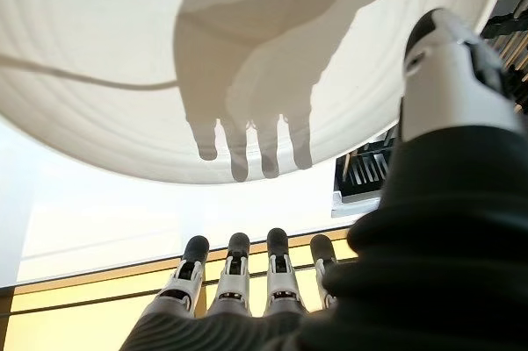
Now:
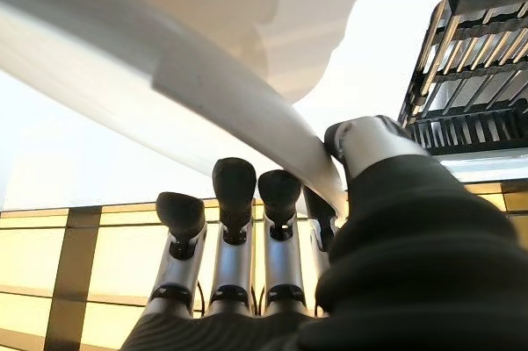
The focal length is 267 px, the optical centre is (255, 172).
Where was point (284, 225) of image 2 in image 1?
moved
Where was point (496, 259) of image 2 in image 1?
on the gripper
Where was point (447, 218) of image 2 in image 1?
on the gripper
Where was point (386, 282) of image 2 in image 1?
on the gripper
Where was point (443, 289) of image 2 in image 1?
on the gripper
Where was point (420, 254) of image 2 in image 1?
on the gripper
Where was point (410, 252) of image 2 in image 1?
on the gripper
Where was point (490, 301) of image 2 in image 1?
on the gripper
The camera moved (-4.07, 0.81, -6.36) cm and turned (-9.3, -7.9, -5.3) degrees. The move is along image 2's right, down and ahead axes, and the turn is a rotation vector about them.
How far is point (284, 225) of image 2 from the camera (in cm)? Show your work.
Match in image 1: it moved, so can't triangulate
Estimated depth: about 12.5 cm
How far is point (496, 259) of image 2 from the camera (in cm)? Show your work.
Match in image 1: it moves with the camera, so can't triangulate
Estimated depth: about 4.2 cm
